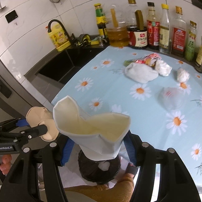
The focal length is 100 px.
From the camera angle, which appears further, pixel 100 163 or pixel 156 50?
pixel 100 163

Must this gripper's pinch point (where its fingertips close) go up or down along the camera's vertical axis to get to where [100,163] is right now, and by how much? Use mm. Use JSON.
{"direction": "down", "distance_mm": 358}

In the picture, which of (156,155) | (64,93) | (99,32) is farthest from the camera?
(99,32)

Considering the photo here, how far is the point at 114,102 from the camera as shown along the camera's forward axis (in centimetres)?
24.9

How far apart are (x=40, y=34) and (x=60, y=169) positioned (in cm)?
143.9

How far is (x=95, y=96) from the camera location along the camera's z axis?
278mm

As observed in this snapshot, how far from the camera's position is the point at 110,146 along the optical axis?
0.270 feet

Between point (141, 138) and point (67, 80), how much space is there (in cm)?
66.9

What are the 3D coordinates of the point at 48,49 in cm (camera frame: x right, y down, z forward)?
(-42.5, -42.2, 61.7)

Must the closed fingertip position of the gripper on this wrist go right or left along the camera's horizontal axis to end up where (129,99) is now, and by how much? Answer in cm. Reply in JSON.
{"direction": "right", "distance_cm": 7.8}

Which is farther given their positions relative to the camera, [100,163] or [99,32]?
[100,163]

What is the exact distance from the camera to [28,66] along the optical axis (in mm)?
544

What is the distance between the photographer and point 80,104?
274mm

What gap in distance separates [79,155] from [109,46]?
0.646 m

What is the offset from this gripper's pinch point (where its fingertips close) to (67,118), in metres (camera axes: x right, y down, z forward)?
(-0.035, -0.020, -0.028)

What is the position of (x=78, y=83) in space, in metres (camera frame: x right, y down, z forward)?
(-0.079, -0.064, 0.334)

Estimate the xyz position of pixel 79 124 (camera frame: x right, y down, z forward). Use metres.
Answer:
(-0.025, 0.026, 0.103)

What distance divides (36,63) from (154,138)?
0.828 metres

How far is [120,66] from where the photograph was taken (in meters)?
0.335

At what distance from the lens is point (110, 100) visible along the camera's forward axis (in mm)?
258

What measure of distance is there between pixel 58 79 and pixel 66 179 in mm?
1123

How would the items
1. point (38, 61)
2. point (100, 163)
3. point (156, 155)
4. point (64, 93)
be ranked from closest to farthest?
1. point (156, 155)
2. point (64, 93)
3. point (100, 163)
4. point (38, 61)

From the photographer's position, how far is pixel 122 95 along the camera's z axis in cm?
25.6

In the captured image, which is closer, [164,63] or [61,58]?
[164,63]

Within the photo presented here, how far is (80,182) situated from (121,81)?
1116mm

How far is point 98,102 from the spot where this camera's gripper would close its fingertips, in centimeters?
13.8

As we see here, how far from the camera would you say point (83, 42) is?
1.777 feet
